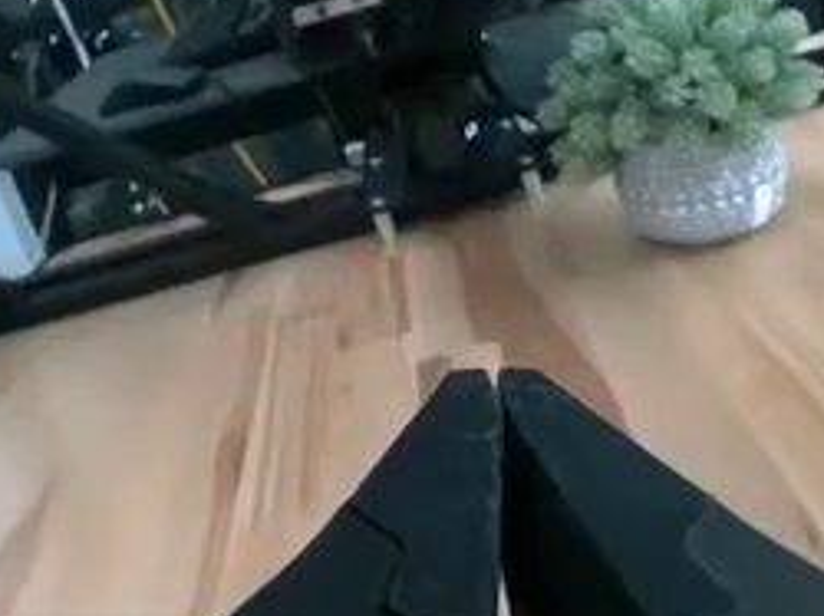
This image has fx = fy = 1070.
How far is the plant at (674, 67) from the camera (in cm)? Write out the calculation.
Physical span ≈ 12.6 cm
Opposite edges: (553, 90), (796, 46)
Span in the image = √((796 - 553)² + (90 - 46)²) = 247 px
Distance from the camera = focal length × physical span / span in the image = 1070 × 12.6 / 247 = 54.6 cm
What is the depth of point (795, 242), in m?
0.564
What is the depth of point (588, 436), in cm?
8.8
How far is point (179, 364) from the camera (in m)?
0.638
